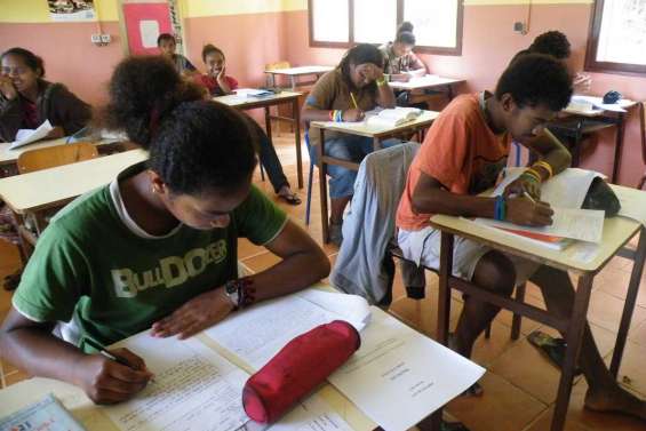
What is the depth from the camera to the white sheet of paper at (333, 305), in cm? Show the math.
Edges: (303, 291), (364, 327)
Physical span across the line of sight: about 14.6 cm
Span in pixels = sqrt((364 - 303)^2 + (327 - 291)^2) = 71 px
Focal length: about 530 px
Distance = focal length * physical span / span in pixels = 530 * 14.6 / 71 = 109.0 cm
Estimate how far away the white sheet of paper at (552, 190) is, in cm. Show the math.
Edges: (504, 176), (605, 178)
Physical span across the line of sight: about 33.0 cm
Span in pixels = sqrt((605 - 504)^2 + (178 - 176)^2) = 101 px
Distance = focal length * physical span / span in pixels = 530 * 33.0 / 101 = 173.2 cm
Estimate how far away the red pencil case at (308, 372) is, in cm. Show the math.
Edges: (247, 416), (349, 323)
Physical span across the line of sight: about 21.6 cm
Span in pixels = sqrt((349 - 247)^2 + (416 - 323)^2) = 138 px
Distance = focal length * physical span / span in pixels = 530 * 21.6 / 138 = 83.0 cm
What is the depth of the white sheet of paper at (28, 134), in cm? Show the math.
Edges: (10, 144), (53, 128)
Physical span across the line of sight: about 25.8 cm
Span in pixels = sqrt((53 - 10)^2 + (144 - 128)^2) = 46 px
Distance = focal length * physical span / span in pixels = 530 * 25.8 / 46 = 297.3 cm
